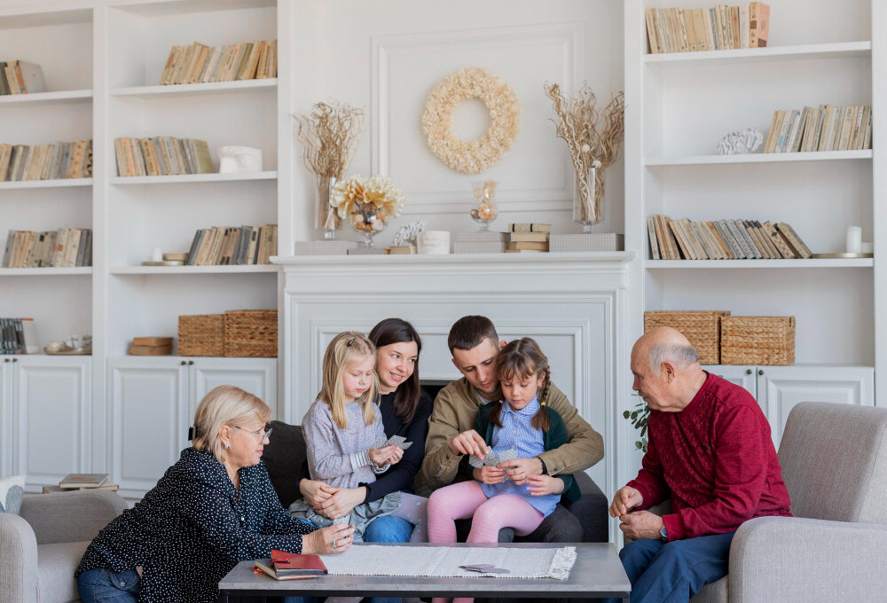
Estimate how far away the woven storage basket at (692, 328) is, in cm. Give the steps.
Opposite edges: (643, 314), (729, 315)
True size ≈ 39.1 cm
Size in the image = √((729 − 643)² + (315 − 314)²) = 86 px
Focal length ≈ 920 px
Depth = focal length × true size ÷ size in the image = 920 × 39.1 ÷ 86 = 418.3 cm
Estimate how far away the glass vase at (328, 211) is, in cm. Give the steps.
Opposite edges: (328, 177), (328, 239)
True size ≈ 31.8 cm
Size in the image = 239 − 177 = 62 px
Depth = focal length × true size ÷ size in the image = 920 × 31.8 ÷ 62 = 471.9 cm
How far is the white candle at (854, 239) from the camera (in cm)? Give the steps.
Opposite edges: (854, 225), (854, 253)
True size ≈ 12.5 cm
Size in the image = 253 − 225 = 28 px
Depth = focal length × true size ÷ size in the image = 920 × 12.5 ÷ 28 = 410.7 cm
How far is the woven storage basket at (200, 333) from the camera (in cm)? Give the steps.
Opposite edges: (177, 336), (224, 336)
True size ≈ 24.8 cm
Size in the image = 224 − 177 = 47 px
Depth = focal length × true size ÷ size in the image = 920 × 24.8 ÷ 47 = 485.4 cm
